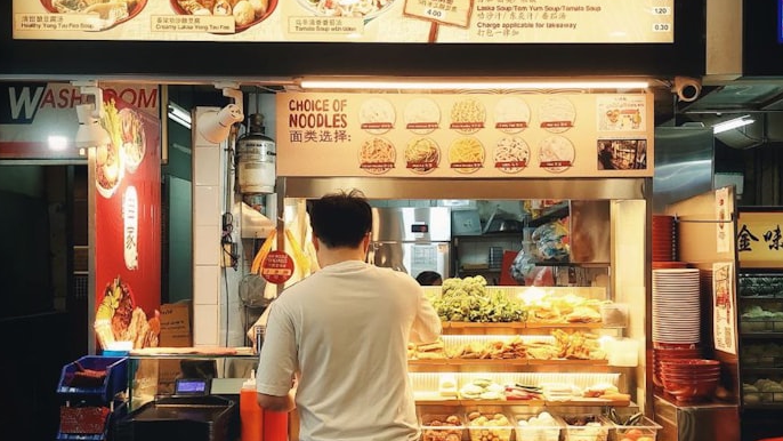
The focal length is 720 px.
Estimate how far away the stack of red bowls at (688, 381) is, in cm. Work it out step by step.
Edge pixels: (657, 374), (720, 374)
Actual span ≈ 35.9 cm
Apparent span = 720 − 657 = 63 px
Depth = focal length × actual span / apparent span = 720 × 35.9 / 63 = 410.3 cm
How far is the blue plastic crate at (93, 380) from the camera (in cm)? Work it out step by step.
Edge pixels: (58, 380), (129, 380)
Actual span ≈ 37.4 cm
Apparent span = 129 − 58 = 71 px
Depth = focal length × actual span / apparent span = 720 × 37.4 / 71 = 379.3 cm
